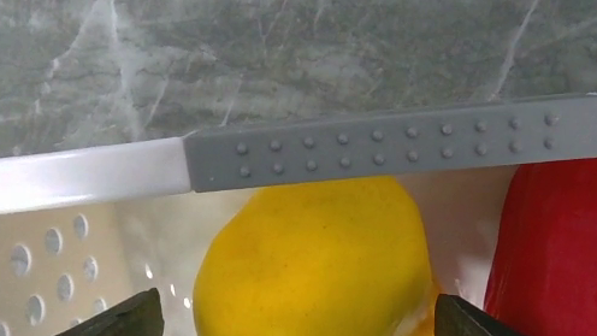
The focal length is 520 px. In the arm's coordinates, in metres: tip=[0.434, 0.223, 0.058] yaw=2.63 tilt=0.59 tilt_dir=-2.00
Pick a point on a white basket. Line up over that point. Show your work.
White basket: pixel (30, 241)
Spot straight below the gripper: (298, 304)
Error right in the picture ≈ -0.071 m
Error up in the picture ≈ 0.021 m
Picture right, in the arm's axes = (cos(yaw), sin(yaw)) = (cos(2.63), sin(2.63)) = (-0.872, 0.490)
Picture up, in the arm's axes = (-sin(yaw), cos(yaw)) = (-0.490, -0.872)
Move = error right × picture right + error up × picture up = -0.071 × (-0.872, 0.490) + 0.021 × (-0.490, -0.872) = (0.052, -0.053) m
Target = tip + move = (0.434, 0.223) + (0.052, -0.053) = (0.486, 0.170) m
Distance to move = √(0.052² + (-0.053)²) = 0.074 m
Already lined up (within 0.02 m)? 0.074 ≥ 0.02, so no
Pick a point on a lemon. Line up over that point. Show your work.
Lemon: pixel (314, 294)
Spot straight below the gripper: (298, 304)
Error right in the picture ≈ 0.006 m
Error up in the picture ≈ 0.011 m
Picture right, in the arm's axes = (cos(yaw), sin(yaw)) = (cos(2.63), sin(2.63)) = (-0.872, 0.490)
Picture up, in the arm's axes = (-sin(yaw), cos(yaw)) = (-0.490, -0.872)
Move = error right × picture right + error up × picture up = 0.006 × (-0.872, 0.490) + 0.011 × (-0.490, -0.872) = (-0.011, -0.007) m
Target = tip + move = (0.434, 0.223) + (-0.011, -0.007) = (0.423, 0.216) m
Distance to move = √((-0.011)² + (-0.007)²) = 0.013 m
Already lined up (within 0.02 m)? 0.013 < 0.02, so yes
